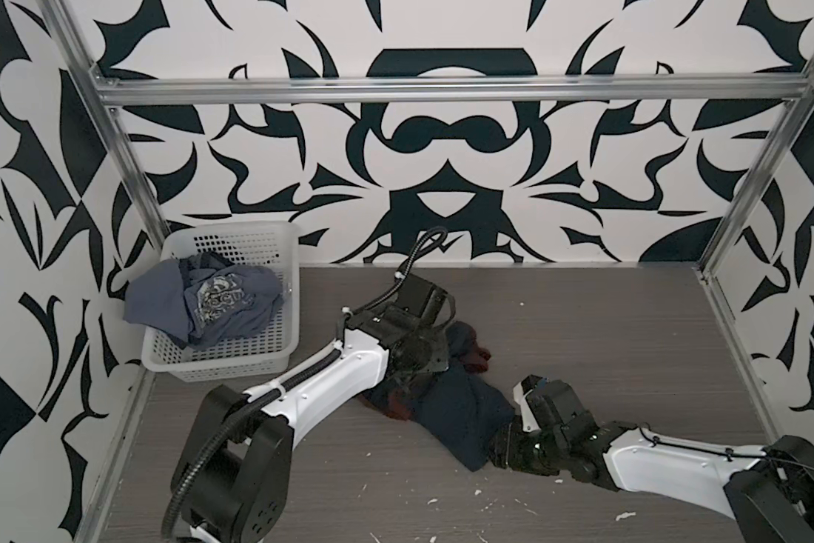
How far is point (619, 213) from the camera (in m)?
1.192
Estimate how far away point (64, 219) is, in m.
0.902
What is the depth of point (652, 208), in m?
1.170
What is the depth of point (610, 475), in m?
0.664
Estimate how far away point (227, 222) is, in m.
1.194
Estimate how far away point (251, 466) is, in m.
0.493
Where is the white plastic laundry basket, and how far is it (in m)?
(274, 247), 1.202 m
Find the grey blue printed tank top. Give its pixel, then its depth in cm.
(177, 297), 103.0 cm
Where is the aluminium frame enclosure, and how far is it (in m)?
(103, 91), 0.941 m
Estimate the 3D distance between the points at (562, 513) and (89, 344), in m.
0.840
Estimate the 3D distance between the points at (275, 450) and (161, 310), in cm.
64.2
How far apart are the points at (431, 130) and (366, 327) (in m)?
0.514
